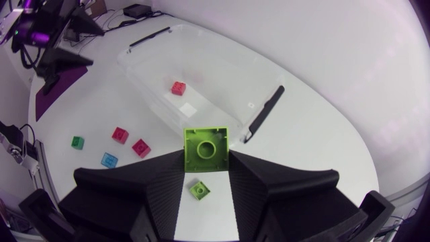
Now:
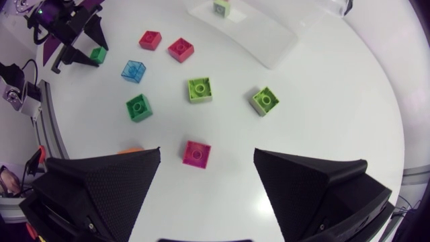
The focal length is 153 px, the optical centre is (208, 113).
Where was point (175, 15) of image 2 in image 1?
[139, 109]
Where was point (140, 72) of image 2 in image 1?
[114, 162]
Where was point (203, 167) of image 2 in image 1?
hidden
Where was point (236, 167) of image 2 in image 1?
[182, 234]
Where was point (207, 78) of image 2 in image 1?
hidden
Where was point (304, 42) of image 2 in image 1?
hidden
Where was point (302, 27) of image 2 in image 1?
[249, 110]
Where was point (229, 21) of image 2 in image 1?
[183, 116]
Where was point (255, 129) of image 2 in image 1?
[195, 210]
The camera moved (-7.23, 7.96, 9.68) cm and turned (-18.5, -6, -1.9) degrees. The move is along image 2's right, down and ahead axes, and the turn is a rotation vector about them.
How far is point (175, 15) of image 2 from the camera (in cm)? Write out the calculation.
Same point in image 1: (139, 109)
Lens distortion: too large to triangulate
Depth by eye: about 28.8 cm
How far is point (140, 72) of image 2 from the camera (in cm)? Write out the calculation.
Same point in image 1: (114, 162)
Lens distortion: too large to triangulate
Depth by eye: about 23.7 cm
